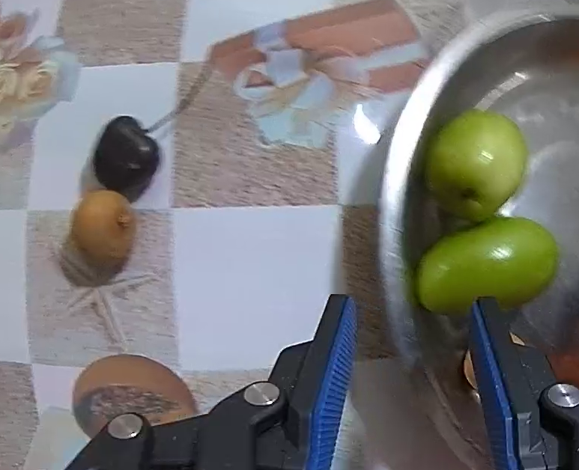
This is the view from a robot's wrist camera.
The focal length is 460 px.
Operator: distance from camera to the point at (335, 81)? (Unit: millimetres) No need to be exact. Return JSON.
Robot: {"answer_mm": 187}
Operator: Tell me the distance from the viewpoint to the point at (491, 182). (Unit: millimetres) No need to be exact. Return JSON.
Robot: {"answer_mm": 146}
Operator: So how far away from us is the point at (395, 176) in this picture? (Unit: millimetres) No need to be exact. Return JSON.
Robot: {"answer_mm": 151}
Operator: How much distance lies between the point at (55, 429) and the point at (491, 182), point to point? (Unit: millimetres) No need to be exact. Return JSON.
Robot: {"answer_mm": 197}
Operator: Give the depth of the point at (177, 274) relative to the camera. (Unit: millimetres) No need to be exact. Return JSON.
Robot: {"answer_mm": 175}
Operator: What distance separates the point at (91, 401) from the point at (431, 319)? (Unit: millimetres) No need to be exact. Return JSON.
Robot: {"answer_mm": 140}
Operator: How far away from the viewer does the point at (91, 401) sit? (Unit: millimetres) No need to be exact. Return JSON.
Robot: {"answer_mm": 166}
